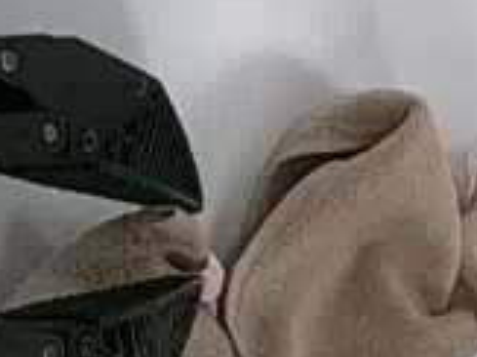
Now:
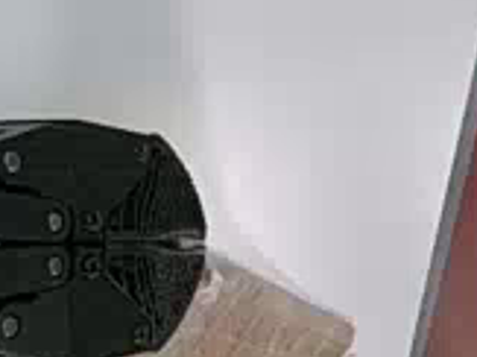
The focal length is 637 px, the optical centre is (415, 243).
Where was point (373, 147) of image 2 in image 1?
out of view
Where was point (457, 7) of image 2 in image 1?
out of view
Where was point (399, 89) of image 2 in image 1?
out of view
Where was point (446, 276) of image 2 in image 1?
out of view
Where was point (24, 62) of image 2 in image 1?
out of view
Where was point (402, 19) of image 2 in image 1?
out of view
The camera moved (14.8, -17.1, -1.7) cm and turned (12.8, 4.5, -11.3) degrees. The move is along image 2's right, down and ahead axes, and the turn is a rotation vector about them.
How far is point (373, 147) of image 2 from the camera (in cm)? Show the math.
Same point in image 1: out of view, so can't triangulate
Depth by eye ≈ 43.5 cm
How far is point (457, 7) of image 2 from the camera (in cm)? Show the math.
Same point in image 1: out of view, so can't triangulate
Depth by eye ≈ 43.9 cm
